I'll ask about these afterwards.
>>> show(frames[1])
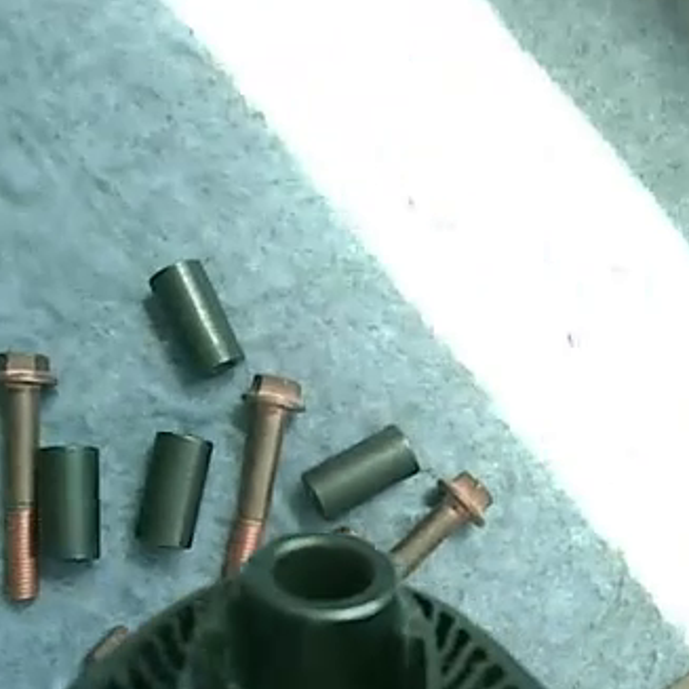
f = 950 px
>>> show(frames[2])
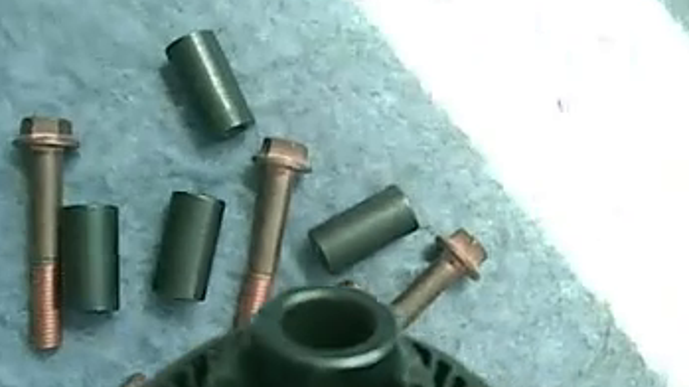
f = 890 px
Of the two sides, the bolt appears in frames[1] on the left.
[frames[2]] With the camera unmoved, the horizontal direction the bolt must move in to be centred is right.
